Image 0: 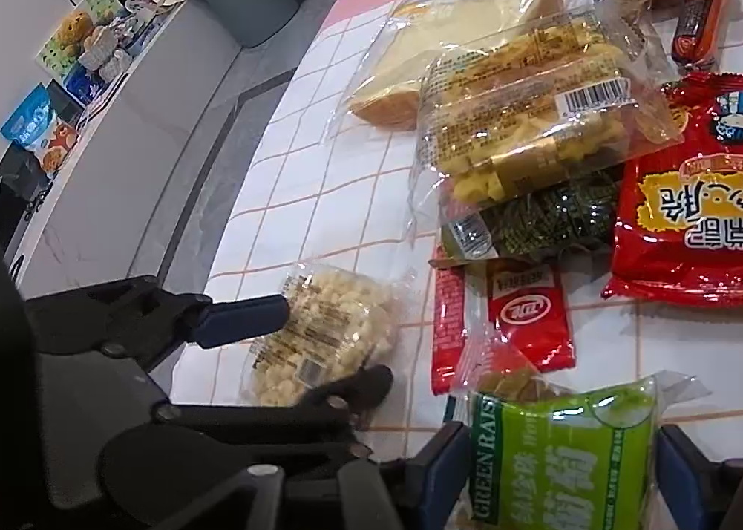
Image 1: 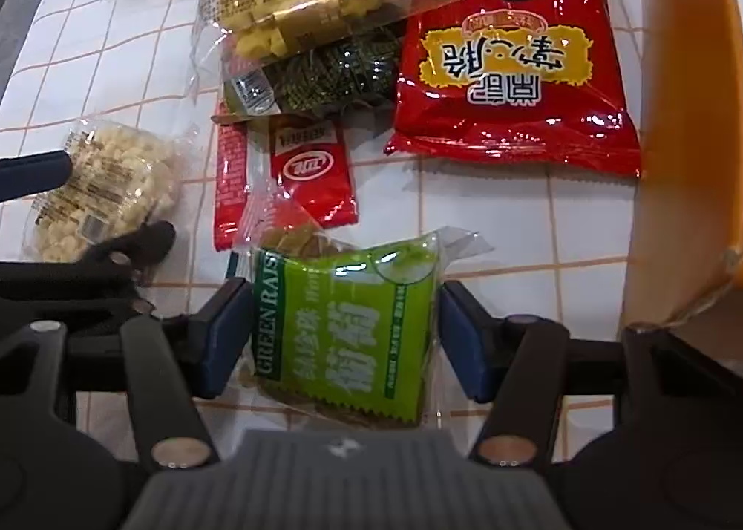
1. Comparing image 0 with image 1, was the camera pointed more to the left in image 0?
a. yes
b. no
a.
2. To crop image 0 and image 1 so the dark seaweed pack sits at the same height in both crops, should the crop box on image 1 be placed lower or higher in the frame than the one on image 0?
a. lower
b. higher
b.
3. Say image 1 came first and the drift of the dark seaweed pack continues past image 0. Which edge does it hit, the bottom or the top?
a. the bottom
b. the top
a.
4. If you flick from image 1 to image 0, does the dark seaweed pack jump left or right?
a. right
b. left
a.
